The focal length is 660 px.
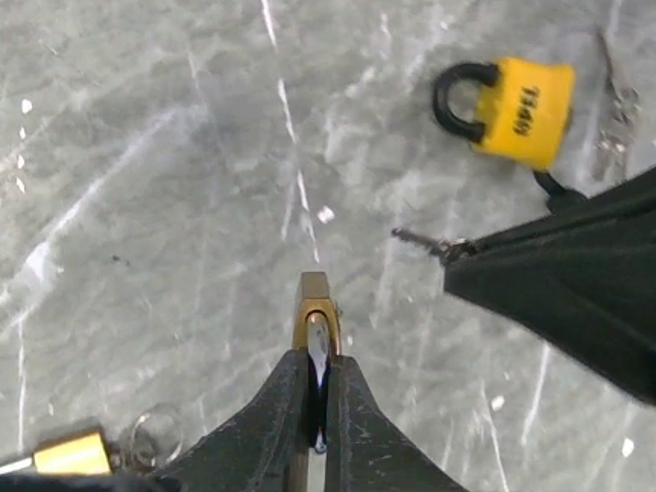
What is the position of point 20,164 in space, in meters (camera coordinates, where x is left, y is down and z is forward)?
(0.117, -0.030, 0.255)

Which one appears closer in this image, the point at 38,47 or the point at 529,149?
the point at 38,47

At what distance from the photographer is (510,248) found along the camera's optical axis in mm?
206

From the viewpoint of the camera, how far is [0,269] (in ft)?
0.840

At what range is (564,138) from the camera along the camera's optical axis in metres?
0.343

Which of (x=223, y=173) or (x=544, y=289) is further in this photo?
(x=223, y=173)

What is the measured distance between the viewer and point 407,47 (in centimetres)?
30.6

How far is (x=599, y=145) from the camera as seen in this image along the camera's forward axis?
351 millimetres

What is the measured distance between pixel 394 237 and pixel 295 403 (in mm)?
213

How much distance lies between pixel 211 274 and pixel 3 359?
8.8 centimetres

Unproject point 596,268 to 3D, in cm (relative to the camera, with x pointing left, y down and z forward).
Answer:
(-7.7, 0.6, 18.6)

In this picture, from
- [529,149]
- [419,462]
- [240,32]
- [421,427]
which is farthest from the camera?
[421,427]

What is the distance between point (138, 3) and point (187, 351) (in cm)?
14.2

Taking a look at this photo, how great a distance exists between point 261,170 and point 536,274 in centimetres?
13.4

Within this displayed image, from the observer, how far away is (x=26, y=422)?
0.867 ft

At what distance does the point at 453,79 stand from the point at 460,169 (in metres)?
0.044

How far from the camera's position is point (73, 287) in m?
0.266

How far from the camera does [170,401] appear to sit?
28.4cm

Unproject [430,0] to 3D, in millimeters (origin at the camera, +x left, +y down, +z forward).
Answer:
(-48, -112, 308)

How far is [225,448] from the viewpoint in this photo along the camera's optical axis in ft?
0.289

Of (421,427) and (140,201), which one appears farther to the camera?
(421,427)

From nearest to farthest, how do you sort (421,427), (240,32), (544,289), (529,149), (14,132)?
(544,289), (14,132), (240,32), (529,149), (421,427)

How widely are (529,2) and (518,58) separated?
1.79 inches
